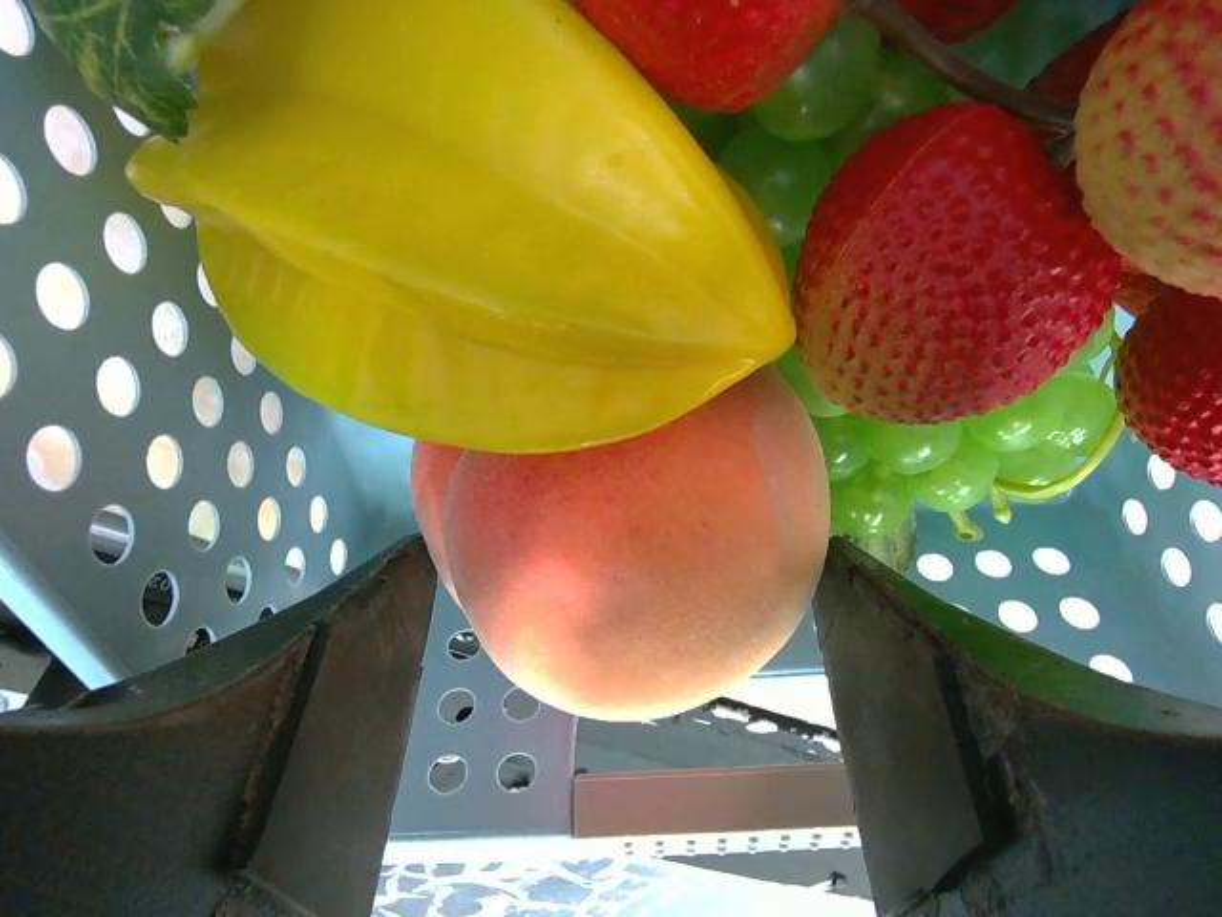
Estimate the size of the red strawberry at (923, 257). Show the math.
True size ≈ 3.5 cm
Opposite edges: (855, 155), (1015, 395)
Apparent size = sqrt((1015 - 855)^2 + (395 - 155)^2) = 288 px
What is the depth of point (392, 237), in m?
0.081
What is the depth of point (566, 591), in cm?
10.7
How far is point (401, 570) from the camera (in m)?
0.130
